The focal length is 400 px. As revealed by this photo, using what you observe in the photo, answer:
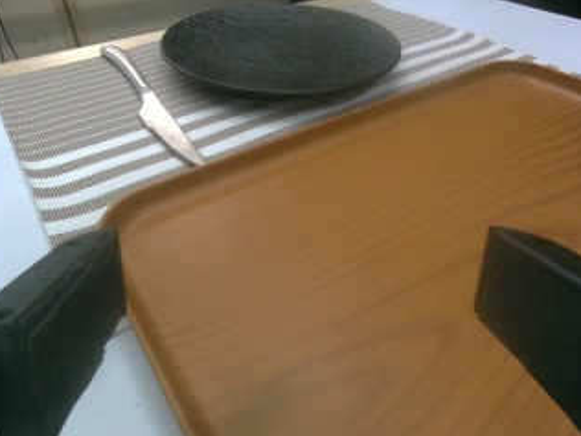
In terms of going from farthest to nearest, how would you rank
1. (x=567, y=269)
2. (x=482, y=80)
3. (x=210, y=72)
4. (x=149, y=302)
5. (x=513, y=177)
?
(x=482, y=80), (x=210, y=72), (x=513, y=177), (x=149, y=302), (x=567, y=269)

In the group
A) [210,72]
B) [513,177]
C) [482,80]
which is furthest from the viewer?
[482,80]

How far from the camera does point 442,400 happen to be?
0.498 ft

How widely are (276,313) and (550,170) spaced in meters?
0.205

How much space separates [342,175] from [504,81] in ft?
0.678

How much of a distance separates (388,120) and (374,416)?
0.209 meters

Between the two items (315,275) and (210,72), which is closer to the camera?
(315,275)

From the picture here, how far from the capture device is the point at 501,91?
0.341 metres

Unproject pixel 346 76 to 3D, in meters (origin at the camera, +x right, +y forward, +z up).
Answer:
(0.045, 0.329, 0.115)

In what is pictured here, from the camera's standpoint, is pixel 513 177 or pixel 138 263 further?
pixel 513 177

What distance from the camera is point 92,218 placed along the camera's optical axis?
21.1 centimetres

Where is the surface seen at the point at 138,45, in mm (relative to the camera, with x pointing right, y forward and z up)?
(-153, 390, 174)

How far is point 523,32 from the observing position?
1.484 feet

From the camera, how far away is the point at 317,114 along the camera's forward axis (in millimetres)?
302

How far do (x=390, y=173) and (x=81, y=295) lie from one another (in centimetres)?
20.8

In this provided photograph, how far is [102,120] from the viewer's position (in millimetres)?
285

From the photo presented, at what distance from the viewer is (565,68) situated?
1.268 ft

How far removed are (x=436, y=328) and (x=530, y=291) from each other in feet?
0.321

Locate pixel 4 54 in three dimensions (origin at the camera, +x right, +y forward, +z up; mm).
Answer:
(-818, 1075, 469)

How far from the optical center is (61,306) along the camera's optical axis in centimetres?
6.5

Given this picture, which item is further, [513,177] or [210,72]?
[210,72]

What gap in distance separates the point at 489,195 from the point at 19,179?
28.1 centimetres

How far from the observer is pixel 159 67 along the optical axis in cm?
35.5
